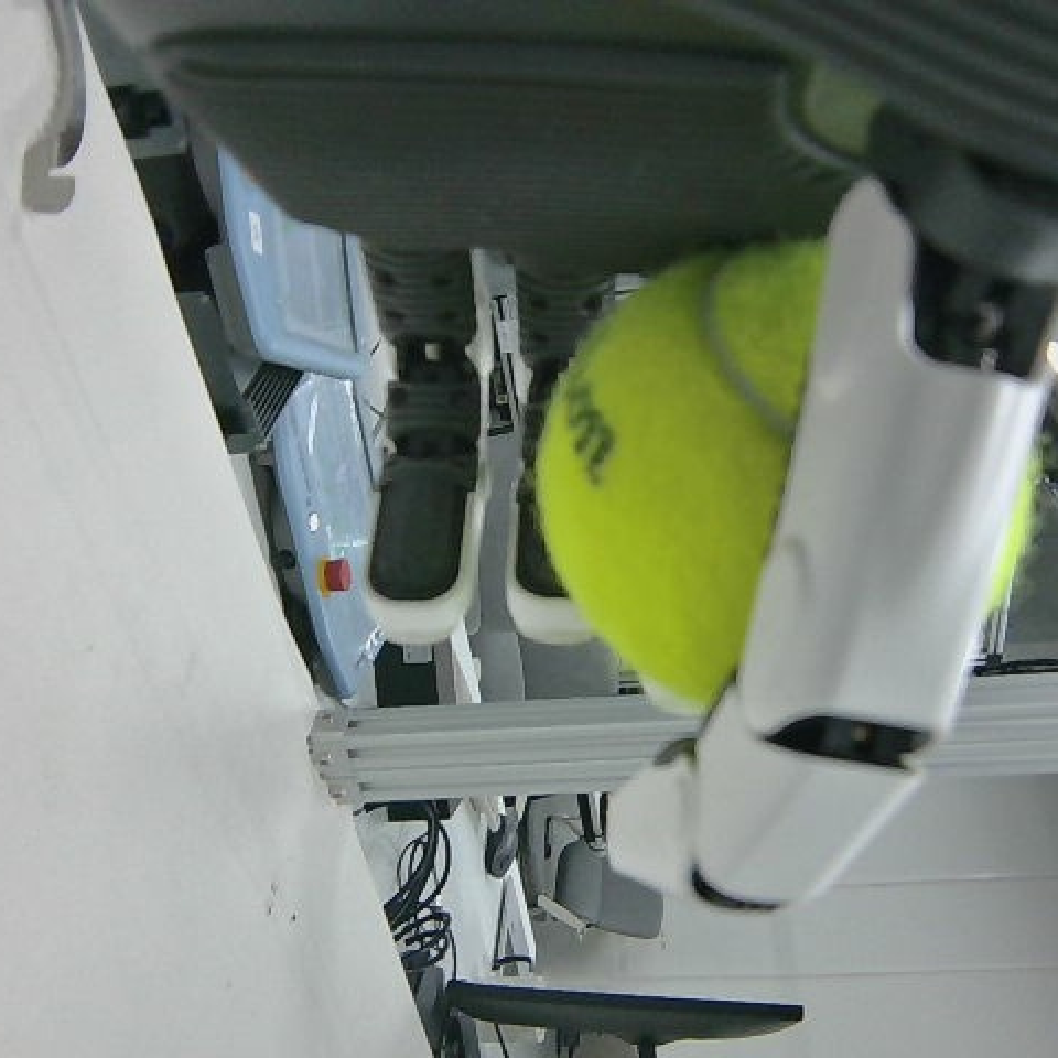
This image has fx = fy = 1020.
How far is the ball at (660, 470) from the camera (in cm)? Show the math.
True size ≈ 4.4 cm
Edges: (618, 650), (711, 253)
Size in pixels = √((711 − 618)² + (650 − 253)²) = 408 px
Distance = focal length × true size ÷ size in pixels = 1020 × 4.4 ÷ 408 = 11.0 cm
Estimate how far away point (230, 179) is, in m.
0.605
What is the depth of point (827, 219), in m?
0.099
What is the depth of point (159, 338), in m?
0.534
